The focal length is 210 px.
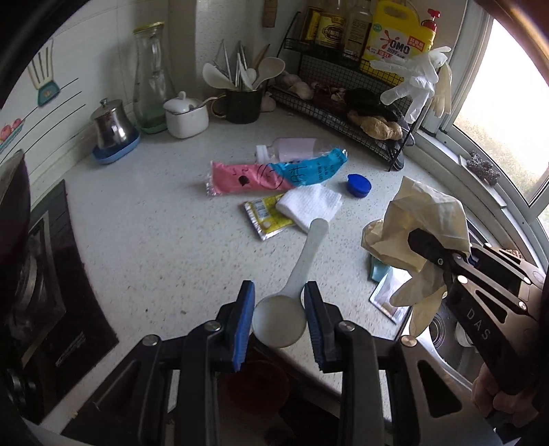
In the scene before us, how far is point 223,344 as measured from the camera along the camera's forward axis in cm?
6.9

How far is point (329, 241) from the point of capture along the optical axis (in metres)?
0.28

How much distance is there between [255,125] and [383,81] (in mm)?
312

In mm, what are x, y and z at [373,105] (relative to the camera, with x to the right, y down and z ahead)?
(202, -265, 351)

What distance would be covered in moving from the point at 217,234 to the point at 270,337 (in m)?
0.19

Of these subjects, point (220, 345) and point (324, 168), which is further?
point (324, 168)

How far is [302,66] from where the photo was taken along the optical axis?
0.48m

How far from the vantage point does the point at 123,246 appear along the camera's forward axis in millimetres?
237

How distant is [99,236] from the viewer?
23.7cm

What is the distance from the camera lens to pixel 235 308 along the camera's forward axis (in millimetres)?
85

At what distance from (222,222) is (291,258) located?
105 millimetres

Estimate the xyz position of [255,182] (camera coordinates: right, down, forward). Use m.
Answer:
(-0.032, -0.071, 0.298)

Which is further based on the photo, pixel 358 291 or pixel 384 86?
pixel 384 86

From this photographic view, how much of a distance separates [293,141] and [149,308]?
330 millimetres

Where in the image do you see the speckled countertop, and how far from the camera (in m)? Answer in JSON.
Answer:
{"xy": [154, 240], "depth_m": 0.251}

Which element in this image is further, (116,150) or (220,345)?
(116,150)

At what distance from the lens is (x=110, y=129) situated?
11.36 inches

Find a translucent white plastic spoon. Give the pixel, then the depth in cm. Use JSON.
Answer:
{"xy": [292, 298], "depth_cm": 11.3}

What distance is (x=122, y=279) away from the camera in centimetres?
21.3
